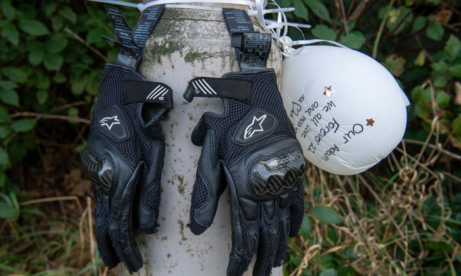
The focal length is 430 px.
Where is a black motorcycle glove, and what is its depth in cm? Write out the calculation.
Pixel: (126, 161)
Endpoints: (129, 271), (131, 69)
Span in the image = √((131 − 129)² + (271 − 69)²) = 202 px
Real span ≈ 21.2 cm
Depth = focal length × real span ÷ span in the image = 430 × 21.2 ÷ 202 = 45.1 cm
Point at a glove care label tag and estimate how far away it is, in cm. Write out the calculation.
Pixel: (131, 37)
Endpoints: (119, 64), (149, 7)
Span in the image = √((149 − 119)² + (64 − 7)²) = 64 px
Real span ≈ 7.0 cm
Depth = focal length × real span ÷ span in the image = 430 × 7.0 ÷ 64 = 47.0 cm
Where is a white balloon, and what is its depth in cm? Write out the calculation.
Pixel: (342, 108)
Endpoints: (299, 53), (383, 158)
Span in the image = √((383 − 299)² + (158 − 53)²) = 134 px
Real span ≈ 15.6 cm
Depth = focal length × real span ÷ span in the image = 430 × 15.6 ÷ 134 = 50.1 cm
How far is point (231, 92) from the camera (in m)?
0.427
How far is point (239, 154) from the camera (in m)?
0.425
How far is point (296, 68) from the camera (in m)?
0.521
